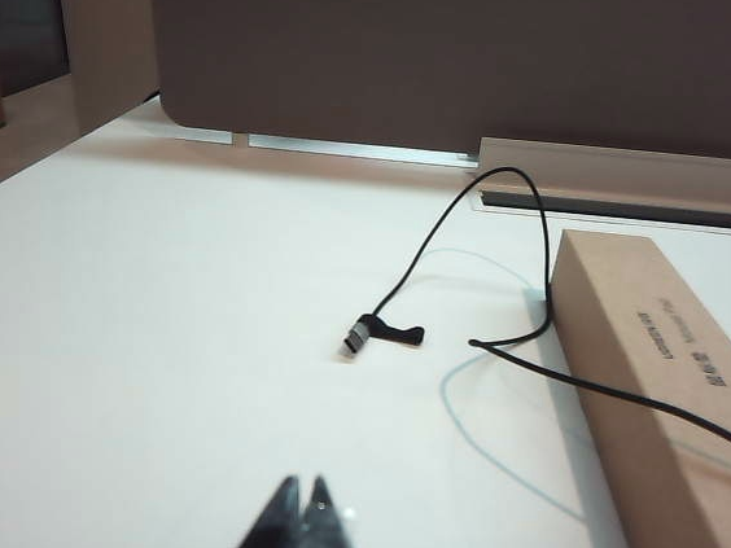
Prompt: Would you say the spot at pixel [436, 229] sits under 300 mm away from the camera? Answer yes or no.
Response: No

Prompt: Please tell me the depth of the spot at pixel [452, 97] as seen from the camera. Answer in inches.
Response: 29.4 in

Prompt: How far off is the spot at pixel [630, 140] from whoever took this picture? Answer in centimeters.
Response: 75.7 cm

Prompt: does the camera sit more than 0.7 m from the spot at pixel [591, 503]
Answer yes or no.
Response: No

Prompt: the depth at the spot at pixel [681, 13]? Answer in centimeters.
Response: 66.9 cm

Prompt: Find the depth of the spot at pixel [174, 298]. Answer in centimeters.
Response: 45.0 cm

